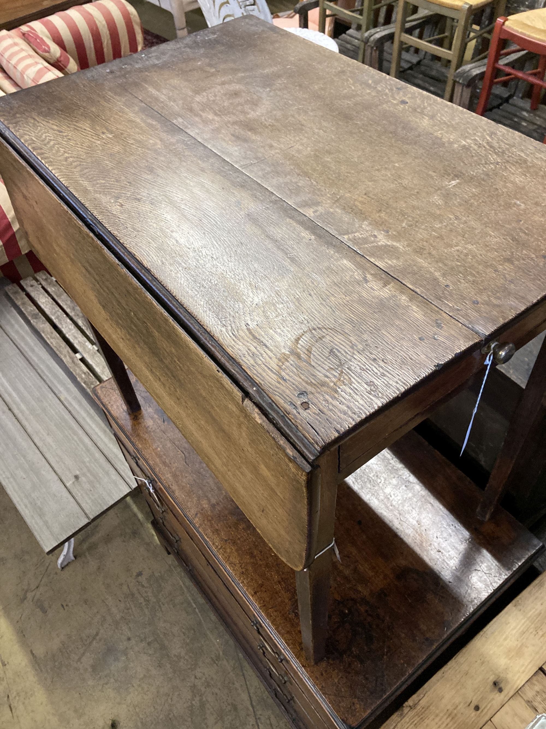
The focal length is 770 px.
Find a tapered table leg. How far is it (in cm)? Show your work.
Pixel: (320, 563)
Endpoints: (310, 659), (331, 451)
Apparent size = sqrt((331 - 310)^2 + (659 - 451)^2) = 209 px
Real size ≈ 51.0 cm
Depth = focal length * real size / apparent size = 770 * 51.0 / 209 = 187.9 cm
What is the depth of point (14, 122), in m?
2.22
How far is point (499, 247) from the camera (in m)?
1.81
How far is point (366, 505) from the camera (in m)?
2.50
